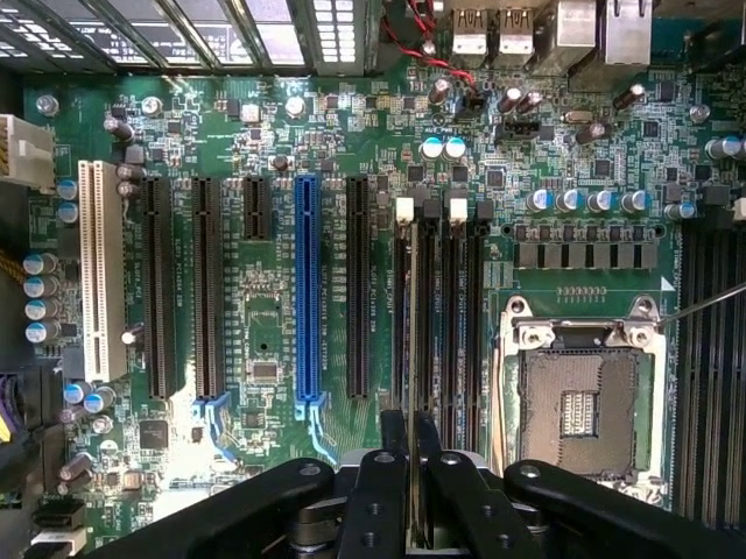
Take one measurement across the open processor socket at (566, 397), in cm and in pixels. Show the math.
Actual size ≈ 7.6 cm
Edge pixels: (493, 397), (665, 399)
Size in pixels = √((665 − 493)² + (399 − 397)²) = 172 px
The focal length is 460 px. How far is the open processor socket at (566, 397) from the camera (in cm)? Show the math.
Distance from the camera = focal length × actual size / size in pixels = 460 × 7.6 / 172 = 20.3 cm
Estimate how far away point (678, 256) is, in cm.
19.6
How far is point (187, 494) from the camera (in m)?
0.195
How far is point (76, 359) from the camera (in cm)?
18.6
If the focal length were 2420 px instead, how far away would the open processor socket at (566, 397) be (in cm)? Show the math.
Distance from the camera = focal length × actual size / size in pixels = 2420 × 7.6 / 172 = 106.9 cm
